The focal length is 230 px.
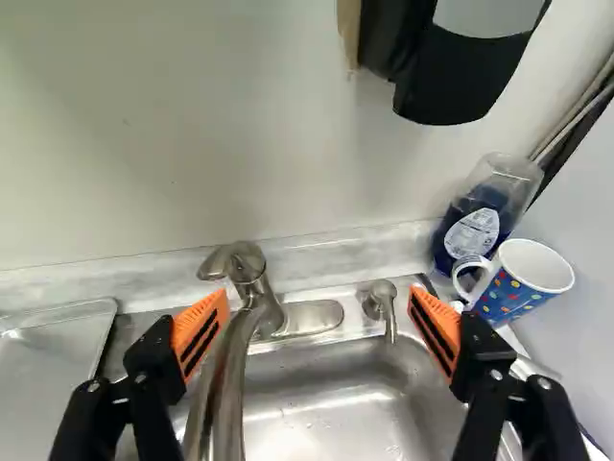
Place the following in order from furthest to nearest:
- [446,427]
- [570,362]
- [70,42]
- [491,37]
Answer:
[446,427], [570,362], [70,42], [491,37]

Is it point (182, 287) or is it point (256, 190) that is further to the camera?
point (182, 287)

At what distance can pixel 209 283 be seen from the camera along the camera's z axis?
0.415m

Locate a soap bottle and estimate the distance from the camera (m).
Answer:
(480, 221), 0.323 m

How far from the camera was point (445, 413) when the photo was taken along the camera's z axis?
352 millimetres

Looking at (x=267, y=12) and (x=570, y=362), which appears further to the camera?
(x=570, y=362)

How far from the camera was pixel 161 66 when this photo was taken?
0.688 feet

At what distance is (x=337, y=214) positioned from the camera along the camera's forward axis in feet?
1.254

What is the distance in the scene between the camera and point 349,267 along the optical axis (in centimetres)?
44.6

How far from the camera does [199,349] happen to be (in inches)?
5.55

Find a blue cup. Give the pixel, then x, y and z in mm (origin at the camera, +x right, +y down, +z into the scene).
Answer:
(523, 286), at (258, 59, 282)

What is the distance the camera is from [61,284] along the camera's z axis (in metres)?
0.362

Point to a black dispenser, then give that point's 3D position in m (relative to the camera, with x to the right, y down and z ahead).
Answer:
(451, 78), at (0.100, -0.119, 0.167)

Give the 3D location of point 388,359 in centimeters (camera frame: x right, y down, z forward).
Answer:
(13.3, 22.2, 42.2)

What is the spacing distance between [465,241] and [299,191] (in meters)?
0.268

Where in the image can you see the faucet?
[251,303]

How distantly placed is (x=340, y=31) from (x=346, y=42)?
0.011 m

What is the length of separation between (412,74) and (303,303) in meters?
0.350

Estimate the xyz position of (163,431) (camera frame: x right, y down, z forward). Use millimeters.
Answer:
(-57, 72, 83)

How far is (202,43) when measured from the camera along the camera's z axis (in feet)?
0.666
